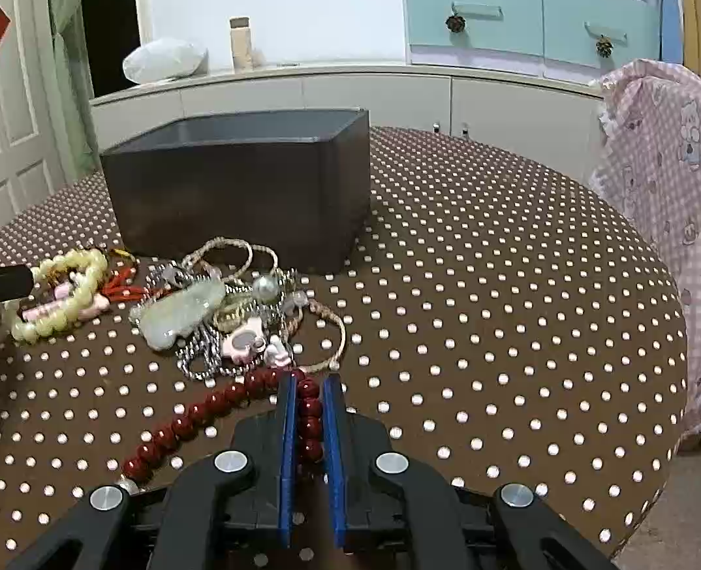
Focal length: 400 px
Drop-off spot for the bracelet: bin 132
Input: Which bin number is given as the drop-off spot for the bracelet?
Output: The bracelet's drop-off spot is bin 132.
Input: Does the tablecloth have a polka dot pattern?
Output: Yes, it does.
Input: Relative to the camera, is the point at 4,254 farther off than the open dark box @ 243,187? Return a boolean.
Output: True
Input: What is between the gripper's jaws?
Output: A string of dark red beads.
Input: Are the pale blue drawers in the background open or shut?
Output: They are shut.
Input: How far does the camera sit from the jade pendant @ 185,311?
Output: That's 16.1 centimeters.
